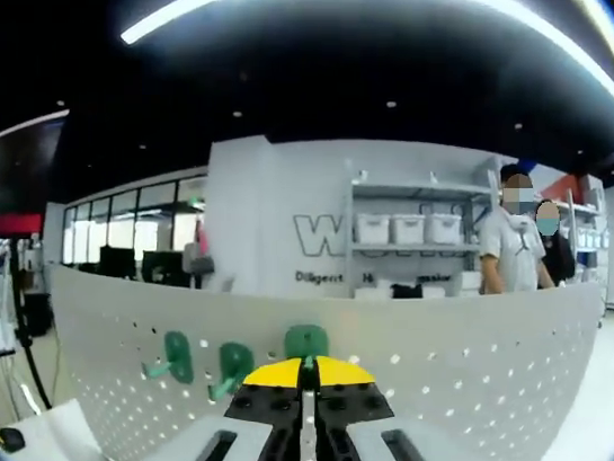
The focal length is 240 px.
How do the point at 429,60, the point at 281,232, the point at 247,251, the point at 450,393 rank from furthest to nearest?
the point at 281,232, the point at 247,251, the point at 429,60, the point at 450,393

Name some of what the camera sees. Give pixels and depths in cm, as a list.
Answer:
- white perforated metal mounting plate [451,386]: 11.7 cm
- small green plastic hook assembly [307,340]: 12.9 cm

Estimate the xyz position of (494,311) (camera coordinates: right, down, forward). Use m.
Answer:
(0.129, 0.053, 0.120)

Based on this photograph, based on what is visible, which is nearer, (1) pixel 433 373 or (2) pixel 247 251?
(1) pixel 433 373

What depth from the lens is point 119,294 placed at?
161 millimetres

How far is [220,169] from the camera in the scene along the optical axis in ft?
9.03

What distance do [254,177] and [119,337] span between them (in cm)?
266.2

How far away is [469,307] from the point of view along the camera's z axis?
0.12m

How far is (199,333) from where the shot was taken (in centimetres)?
14.5

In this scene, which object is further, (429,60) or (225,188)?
(225,188)

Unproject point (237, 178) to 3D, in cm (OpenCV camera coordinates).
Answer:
(-82.4, -62.1, 270.9)

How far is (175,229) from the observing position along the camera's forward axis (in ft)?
11.41

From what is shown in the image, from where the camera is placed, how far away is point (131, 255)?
244.7 centimetres

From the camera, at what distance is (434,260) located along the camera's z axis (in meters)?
2.41

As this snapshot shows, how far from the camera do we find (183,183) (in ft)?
11.72

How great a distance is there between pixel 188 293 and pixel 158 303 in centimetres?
3.4

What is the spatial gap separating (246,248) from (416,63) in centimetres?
258.1
